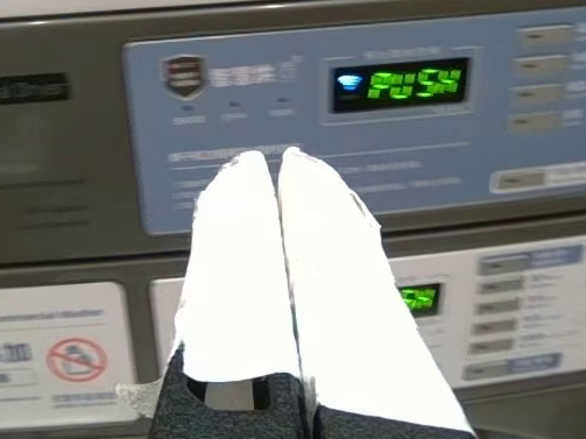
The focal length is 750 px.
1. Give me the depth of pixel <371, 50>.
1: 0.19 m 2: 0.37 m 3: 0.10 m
2
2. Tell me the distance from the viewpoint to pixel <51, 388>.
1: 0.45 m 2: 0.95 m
1
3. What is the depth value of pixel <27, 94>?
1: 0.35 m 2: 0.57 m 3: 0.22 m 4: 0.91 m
1
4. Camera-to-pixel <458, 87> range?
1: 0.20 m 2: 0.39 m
2
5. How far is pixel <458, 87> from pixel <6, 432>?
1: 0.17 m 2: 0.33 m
2
